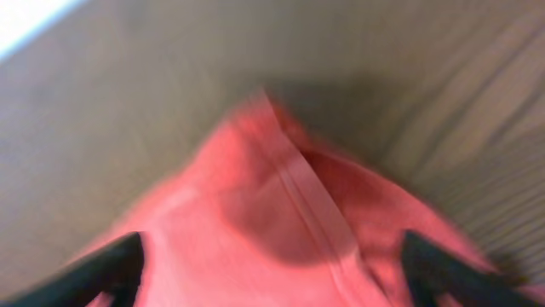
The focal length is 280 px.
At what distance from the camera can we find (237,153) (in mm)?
185

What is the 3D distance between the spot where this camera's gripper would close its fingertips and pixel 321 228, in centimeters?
7.2

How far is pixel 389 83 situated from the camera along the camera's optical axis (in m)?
0.170

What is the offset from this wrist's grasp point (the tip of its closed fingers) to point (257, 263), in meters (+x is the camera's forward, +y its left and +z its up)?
(0.074, 0.007, -0.033)

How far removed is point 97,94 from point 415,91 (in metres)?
0.253

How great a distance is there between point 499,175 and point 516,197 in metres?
0.013

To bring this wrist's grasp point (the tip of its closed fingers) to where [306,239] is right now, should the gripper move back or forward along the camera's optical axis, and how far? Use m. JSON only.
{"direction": "forward", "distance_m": 0.067}

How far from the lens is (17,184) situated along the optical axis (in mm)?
252

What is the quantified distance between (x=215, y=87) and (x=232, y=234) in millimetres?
107

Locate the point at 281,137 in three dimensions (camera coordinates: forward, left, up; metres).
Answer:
(0.180, -0.007, 0.009)

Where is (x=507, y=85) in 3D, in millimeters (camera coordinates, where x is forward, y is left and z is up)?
(151, -130, 37)

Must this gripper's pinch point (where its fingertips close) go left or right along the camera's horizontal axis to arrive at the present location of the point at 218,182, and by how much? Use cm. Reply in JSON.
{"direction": "left", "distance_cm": 3.5}

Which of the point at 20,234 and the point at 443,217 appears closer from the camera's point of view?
the point at 443,217

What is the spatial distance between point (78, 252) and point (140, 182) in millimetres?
78

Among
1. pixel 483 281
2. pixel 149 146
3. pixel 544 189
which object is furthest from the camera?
pixel 149 146

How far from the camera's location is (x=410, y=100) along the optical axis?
6.46 inches

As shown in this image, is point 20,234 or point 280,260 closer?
point 280,260

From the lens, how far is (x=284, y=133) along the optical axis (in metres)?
0.180

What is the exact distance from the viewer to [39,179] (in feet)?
0.803

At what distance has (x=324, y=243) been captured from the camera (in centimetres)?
15.8

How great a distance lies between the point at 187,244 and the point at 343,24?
0.182 meters

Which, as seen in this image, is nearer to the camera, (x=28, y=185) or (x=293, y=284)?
(x=293, y=284)

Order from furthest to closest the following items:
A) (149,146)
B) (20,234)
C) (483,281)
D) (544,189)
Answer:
(20,234), (149,146), (544,189), (483,281)

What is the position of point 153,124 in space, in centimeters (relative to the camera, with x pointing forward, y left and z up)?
(21.8, 9.2, 2.2)

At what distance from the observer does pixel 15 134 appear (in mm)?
266

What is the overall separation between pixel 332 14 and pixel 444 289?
0.579ft

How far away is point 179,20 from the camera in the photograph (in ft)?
0.760
